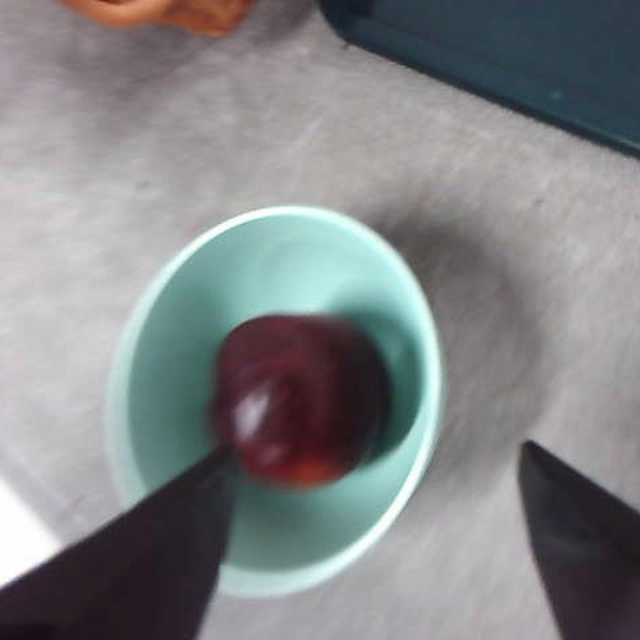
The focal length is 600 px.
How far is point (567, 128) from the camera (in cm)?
22.5
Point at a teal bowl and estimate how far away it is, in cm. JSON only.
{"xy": [278, 259], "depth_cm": 21.8}
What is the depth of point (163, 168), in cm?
30.0
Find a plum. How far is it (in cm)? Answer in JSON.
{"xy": [302, 390], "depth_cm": 19.1}
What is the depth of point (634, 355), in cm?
20.5
